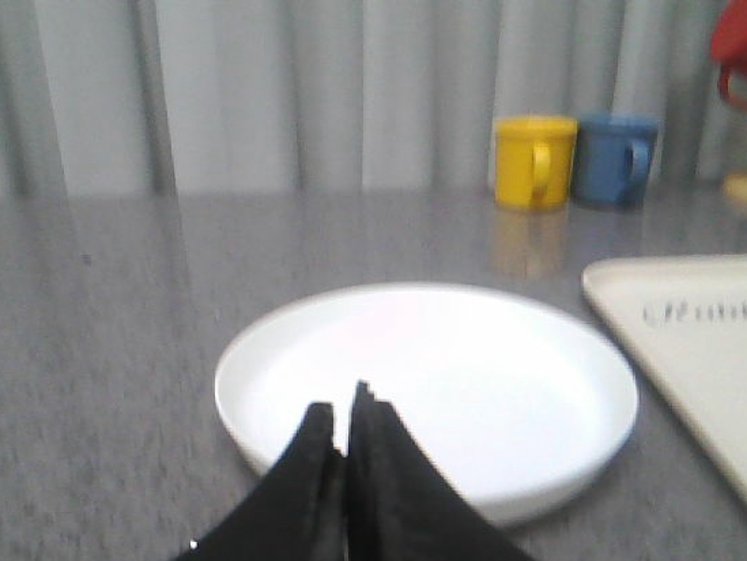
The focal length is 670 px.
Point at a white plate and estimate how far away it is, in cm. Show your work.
Position in the image: (513, 395)
Opposite edges: (227, 349), (627, 434)
Apparent size = √((627 - 227)² + (434 - 349)²) = 409 px
Real size ≈ 18.0 cm
Distance = focal length · real size / apparent size = 670 · 18.0 / 409 = 29.5 cm
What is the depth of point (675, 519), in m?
0.24
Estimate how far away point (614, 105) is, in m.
0.70
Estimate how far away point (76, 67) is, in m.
0.66
